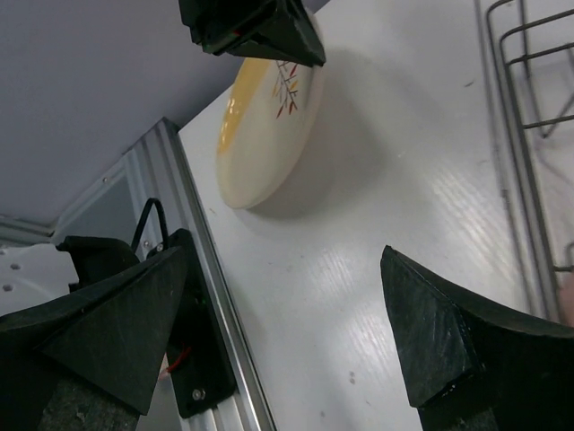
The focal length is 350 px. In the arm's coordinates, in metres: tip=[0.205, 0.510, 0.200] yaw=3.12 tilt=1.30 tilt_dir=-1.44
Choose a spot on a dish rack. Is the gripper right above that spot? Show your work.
Dish rack: pixel (529, 39)
Where the gripper would land: (392, 307)
Gap right in the picture: about 0.146 m
Gap up in the picture: about 0.220 m
Picture right, in the arm's axes = (cos(yaw), sin(yaw)) = (cos(3.12), sin(3.12)) = (-1.000, 0.022)
Picture up, in the arm's axes = (-sin(yaw), cos(yaw)) = (-0.022, -1.000)
Move = gap right * picture right + gap up * picture up = 0.146 * (-1.000, 0.022) + 0.220 * (-0.022, -1.000) = (-0.151, -0.217) m
Goal = tip + move = (0.205, 0.510) + (-0.151, -0.217) = (0.054, 0.293) m
Distance to move = sqrt((-0.151)^2 + (-0.217)^2) = 0.264 m
Lined up (within 0.02 m)? 0.264 >= 0.02, so no
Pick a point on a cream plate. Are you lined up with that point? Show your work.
Cream plate: pixel (252, 114)
Where the gripper would land: (392, 307)
Gap right in the picture: about -0.131 m
Gap up in the picture: about 0.222 m
Picture right, in the arm's axes = (cos(yaw), sin(yaw)) = (cos(3.12), sin(3.12)) = (-1.000, 0.022)
Picture up, in the arm's axes = (-sin(yaw), cos(yaw)) = (-0.022, -1.000)
Move = gap right * picture right + gap up * picture up = -0.131 * (-1.000, 0.022) + 0.222 * (-0.022, -1.000) = (0.126, -0.225) m
Goal = tip + move = (0.205, 0.510) + (0.126, -0.225) = (0.331, 0.285) m
Distance to move = sqrt(0.126^2 + (-0.225)^2) = 0.258 m
Lined up (within 0.02 m)? 0.258 >= 0.02, so no
